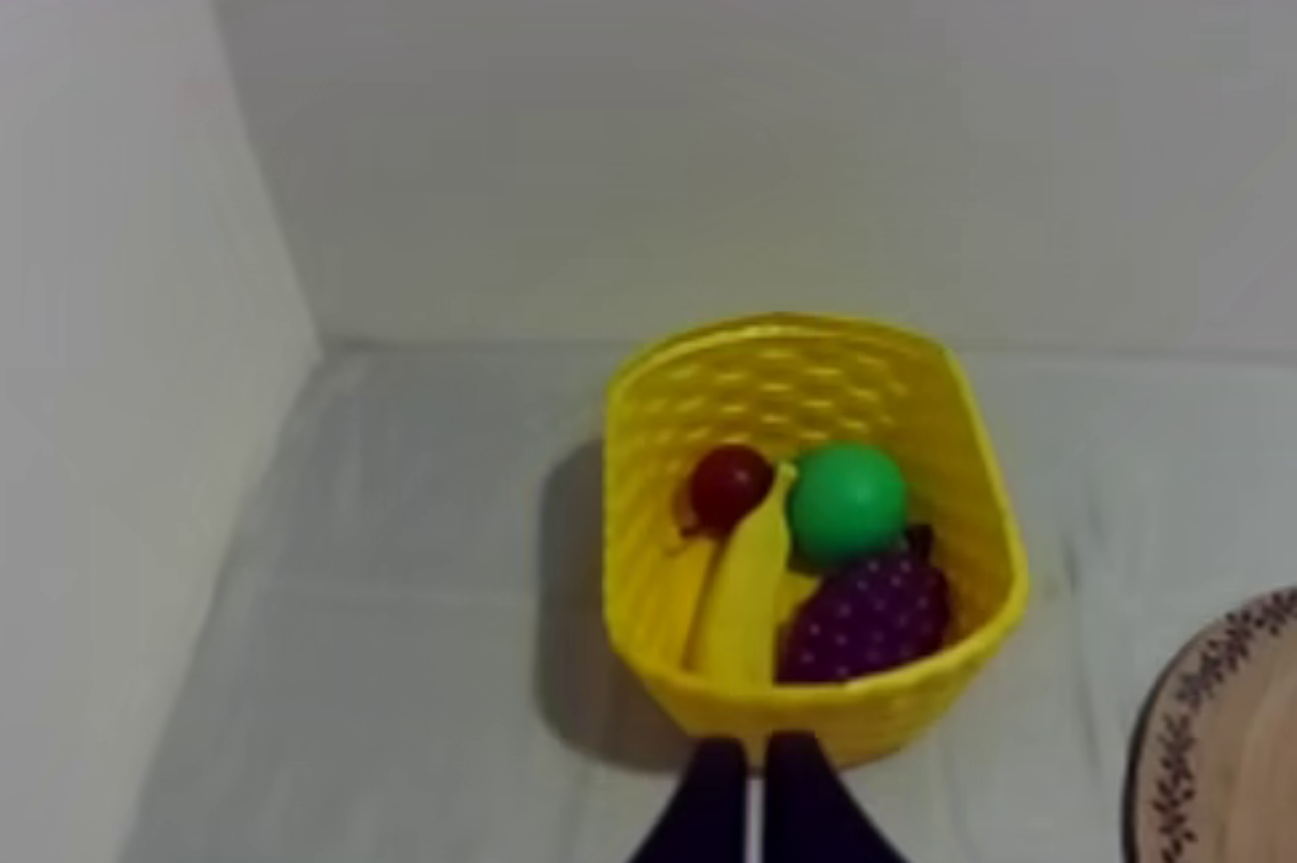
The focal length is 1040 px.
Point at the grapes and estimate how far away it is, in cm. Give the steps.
Position in the image: (869, 621)
Edges: (779, 639), (946, 583)
Span in the image = sqrt((946 - 779)**2 + (639 - 583)**2) = 176 px
True span ~ 8.9 cm
Depth = focal length * true span / span in the image = 1040 * 8.9 / 176 = 52.6 cm
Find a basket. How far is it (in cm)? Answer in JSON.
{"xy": [901, 707], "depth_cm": 43.0}
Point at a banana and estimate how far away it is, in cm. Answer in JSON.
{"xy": [741, 597], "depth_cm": 53.5}
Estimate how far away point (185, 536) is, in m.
0.542
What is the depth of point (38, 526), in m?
0.409
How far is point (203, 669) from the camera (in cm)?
53.7
